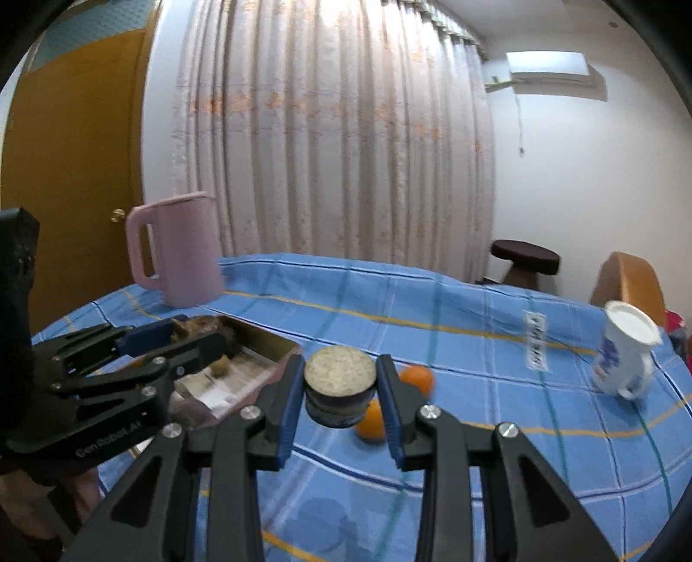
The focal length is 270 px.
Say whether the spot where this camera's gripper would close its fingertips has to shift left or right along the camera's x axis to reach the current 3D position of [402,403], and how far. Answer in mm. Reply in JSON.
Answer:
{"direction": "right", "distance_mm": 21}

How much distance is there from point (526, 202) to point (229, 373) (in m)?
2.635

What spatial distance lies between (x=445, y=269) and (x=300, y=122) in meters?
1.578

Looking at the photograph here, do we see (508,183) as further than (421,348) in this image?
Yes

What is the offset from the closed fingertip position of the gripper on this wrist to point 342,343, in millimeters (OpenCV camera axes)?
(5, 27, 217)

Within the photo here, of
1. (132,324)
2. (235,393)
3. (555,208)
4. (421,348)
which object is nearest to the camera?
(235,393)

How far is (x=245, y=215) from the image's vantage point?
3.488 feet

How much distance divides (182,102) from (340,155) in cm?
80.6

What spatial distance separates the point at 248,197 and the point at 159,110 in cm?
61.0

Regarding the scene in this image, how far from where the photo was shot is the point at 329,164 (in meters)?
1.218

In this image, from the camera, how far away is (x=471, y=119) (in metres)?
1.640

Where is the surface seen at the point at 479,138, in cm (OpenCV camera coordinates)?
(124.0, -138.4, 177.2)

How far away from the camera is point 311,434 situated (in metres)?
0.211

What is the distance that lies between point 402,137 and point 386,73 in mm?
436

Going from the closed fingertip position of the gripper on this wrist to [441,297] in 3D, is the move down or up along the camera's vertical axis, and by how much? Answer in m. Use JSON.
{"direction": "up", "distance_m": 0.034}

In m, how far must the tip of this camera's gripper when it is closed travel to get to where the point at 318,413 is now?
0.027

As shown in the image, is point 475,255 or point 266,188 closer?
point 266,188

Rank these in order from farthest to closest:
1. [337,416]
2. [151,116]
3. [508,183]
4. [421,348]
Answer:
[508,183] > [151,116] > [421,348] > [337,416]

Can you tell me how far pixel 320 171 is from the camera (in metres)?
1.232

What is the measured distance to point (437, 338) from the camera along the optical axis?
339 millimetres

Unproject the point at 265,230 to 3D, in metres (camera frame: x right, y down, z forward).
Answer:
(-0.332, -0.301, 1.164)

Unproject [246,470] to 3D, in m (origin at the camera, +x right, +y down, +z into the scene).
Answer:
(-0.024, 0.046, 0.055)

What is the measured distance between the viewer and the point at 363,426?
0.198 m

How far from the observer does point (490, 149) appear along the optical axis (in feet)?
6.159

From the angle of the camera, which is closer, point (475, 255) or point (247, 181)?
point (247, 181)

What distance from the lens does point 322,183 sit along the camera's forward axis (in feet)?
4.127

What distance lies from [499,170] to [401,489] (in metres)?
2.703
